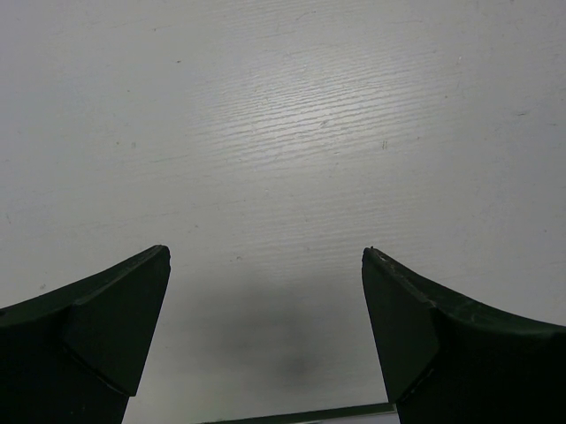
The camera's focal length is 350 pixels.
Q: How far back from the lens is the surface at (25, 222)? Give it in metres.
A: 0.29m
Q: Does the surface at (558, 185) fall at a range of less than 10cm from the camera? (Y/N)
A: N
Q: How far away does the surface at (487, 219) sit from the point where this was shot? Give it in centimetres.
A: 26cm
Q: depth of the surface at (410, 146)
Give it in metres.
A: 0.26m
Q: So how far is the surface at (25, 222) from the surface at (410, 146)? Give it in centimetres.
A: 32cm
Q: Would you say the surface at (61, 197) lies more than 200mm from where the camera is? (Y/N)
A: Y
